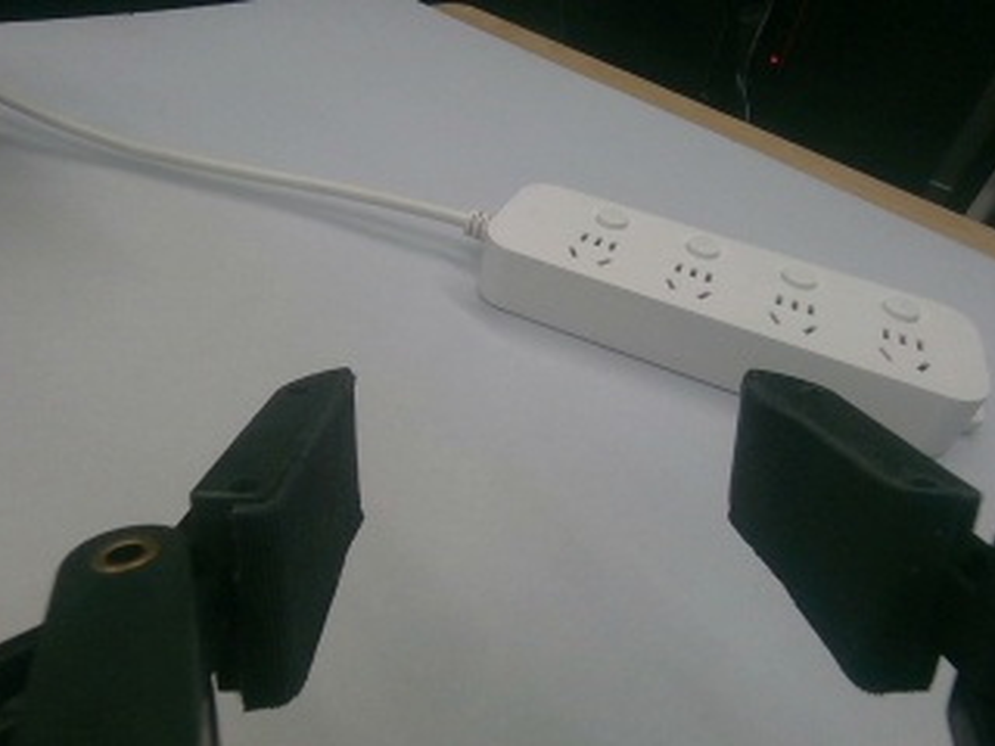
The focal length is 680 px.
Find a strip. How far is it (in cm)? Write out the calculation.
Position in the image: (732, 303)
Endpoints: (487, 234), (987, 395)
Size in pixels = √((987 - 487)² + (395 - 234)²) = 525 px
True size ≈ 19.2 cm
Distance from the camera = focal length · true size / size in pixels = 680 · 19.2 / 525 = 24.9 cm
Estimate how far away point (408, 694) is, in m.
0.170
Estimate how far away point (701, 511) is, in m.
0.224
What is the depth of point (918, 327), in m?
0.262
